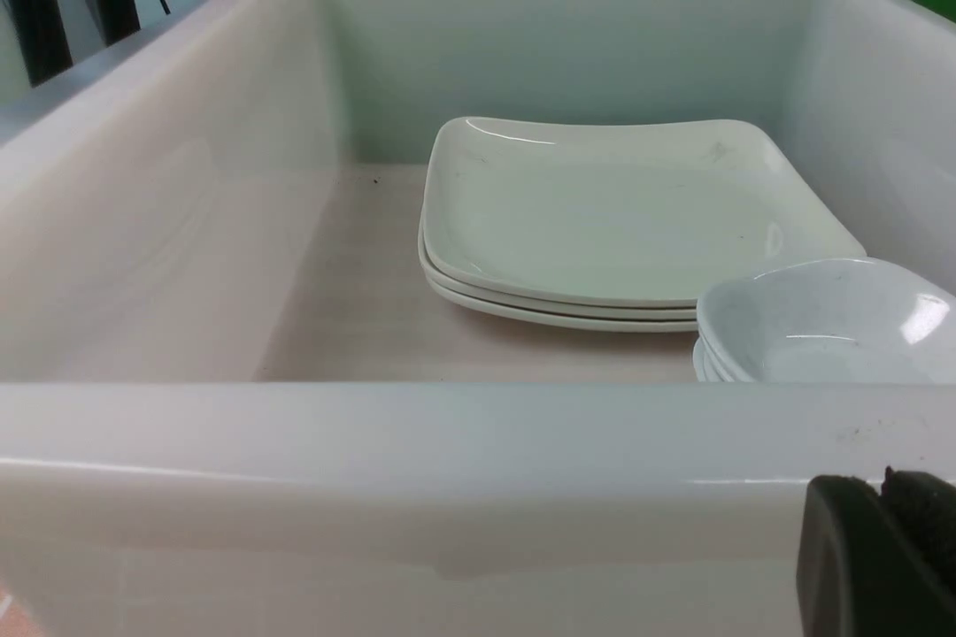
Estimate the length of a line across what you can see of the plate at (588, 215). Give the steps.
Physical span ≈ 23.5 cm
Opposite edges: (422, 211), (832, 215)
Span in pixels = sqrt((832 - 422)^2 + (215 - 211)^2) = 410 px
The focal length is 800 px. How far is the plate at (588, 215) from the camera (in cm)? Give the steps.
Depth = focal length * physical span / span in pixels = 800 * 23.5 / 410 = 45.9 cm
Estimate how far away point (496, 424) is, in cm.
13.9
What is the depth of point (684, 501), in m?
0.13
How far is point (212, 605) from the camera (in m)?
0.14
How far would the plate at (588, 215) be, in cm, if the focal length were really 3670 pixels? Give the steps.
Depth = focal length * physical span / span in pixels = 3670 * 23.5 / 410 = 210.4 cm
